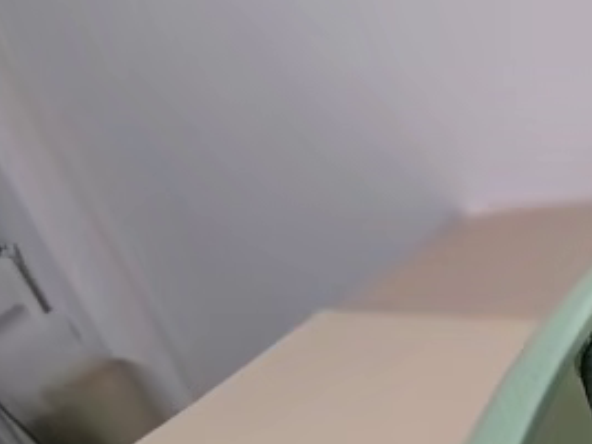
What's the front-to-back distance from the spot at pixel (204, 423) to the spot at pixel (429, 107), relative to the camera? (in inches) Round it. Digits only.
6
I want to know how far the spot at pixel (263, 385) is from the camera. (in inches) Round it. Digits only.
31
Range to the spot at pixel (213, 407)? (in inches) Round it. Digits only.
32
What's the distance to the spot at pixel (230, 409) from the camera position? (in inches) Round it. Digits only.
31
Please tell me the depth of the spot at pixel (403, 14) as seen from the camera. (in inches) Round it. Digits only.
35
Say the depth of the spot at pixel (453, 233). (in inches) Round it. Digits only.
37
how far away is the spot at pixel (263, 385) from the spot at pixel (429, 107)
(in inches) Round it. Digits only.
13
